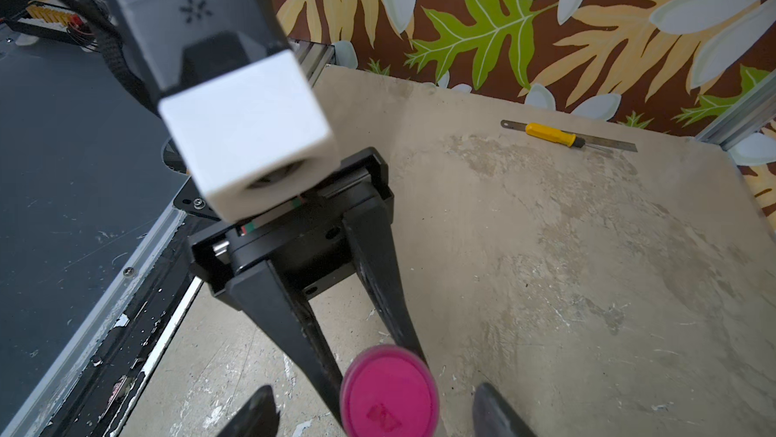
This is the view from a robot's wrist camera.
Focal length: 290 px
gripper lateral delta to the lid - right by 0.4 cm
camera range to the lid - 9.7 cm
